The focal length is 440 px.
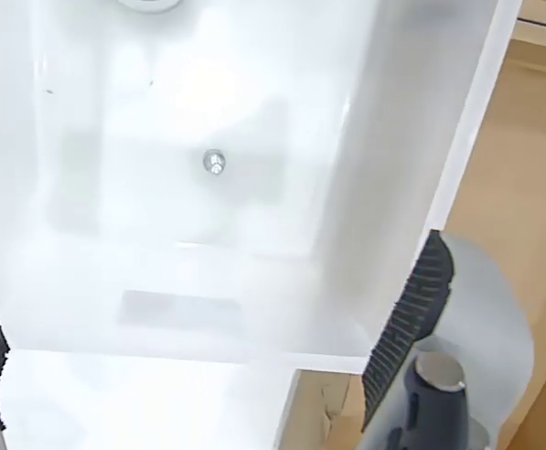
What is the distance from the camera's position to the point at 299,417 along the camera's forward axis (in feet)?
1.02

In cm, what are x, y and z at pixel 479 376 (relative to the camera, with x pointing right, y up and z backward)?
(4.0, -3.0, -8.9)

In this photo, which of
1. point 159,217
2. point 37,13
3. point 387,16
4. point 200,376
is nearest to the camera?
point 37,13

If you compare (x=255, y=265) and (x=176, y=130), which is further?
(x=255, y=265)

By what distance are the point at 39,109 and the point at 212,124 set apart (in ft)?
0.30

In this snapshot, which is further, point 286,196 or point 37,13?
point 286,196

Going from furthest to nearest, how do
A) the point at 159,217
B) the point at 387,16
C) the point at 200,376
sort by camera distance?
1. the point at 200,376
2. the point at 159,217
3. the point at 387,16

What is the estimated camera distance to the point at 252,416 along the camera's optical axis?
1.086 feet

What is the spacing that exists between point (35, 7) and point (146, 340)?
0.550 feet

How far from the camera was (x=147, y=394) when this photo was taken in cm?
31.0

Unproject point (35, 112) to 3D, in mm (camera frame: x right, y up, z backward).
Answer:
(-126, 59, -219)

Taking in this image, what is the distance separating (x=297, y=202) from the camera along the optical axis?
269mm

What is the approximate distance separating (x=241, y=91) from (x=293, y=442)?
0.25m

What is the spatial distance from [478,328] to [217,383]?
0.26 metres

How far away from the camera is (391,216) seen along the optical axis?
211 mm

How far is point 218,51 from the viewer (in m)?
0.23

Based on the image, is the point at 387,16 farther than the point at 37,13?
Yes

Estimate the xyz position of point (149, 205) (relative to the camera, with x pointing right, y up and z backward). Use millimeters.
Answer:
(-76, 12, -256)

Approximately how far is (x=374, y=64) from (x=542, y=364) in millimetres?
273

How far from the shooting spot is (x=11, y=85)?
0.19m

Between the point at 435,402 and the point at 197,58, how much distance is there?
204mm

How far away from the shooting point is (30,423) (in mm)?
302

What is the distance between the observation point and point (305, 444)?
0.29m
